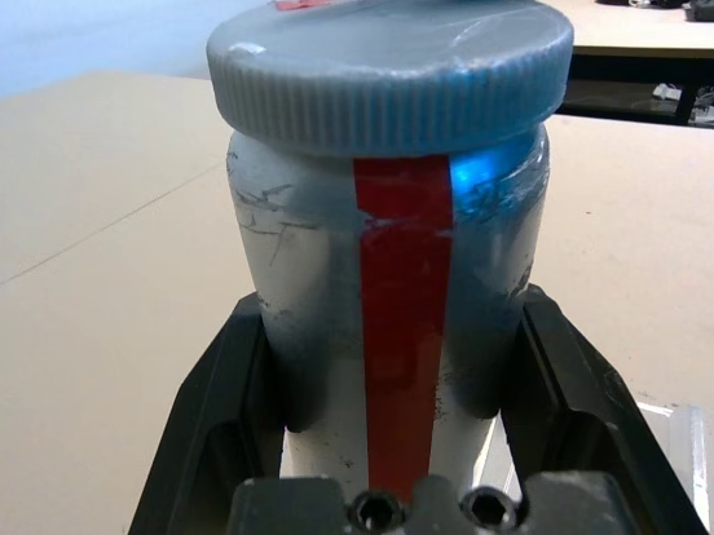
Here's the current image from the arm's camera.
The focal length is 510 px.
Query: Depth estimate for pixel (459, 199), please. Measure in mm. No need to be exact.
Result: 73
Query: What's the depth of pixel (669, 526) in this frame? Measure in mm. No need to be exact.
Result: 62
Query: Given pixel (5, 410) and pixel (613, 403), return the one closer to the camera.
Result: pixel (613, 403)
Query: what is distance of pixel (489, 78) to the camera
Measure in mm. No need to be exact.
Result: 62
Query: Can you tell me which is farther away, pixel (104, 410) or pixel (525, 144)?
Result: pixel (104, 410)
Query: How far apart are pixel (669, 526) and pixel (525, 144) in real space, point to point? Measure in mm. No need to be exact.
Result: 54
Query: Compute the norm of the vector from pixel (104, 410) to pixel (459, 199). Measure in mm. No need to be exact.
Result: 281
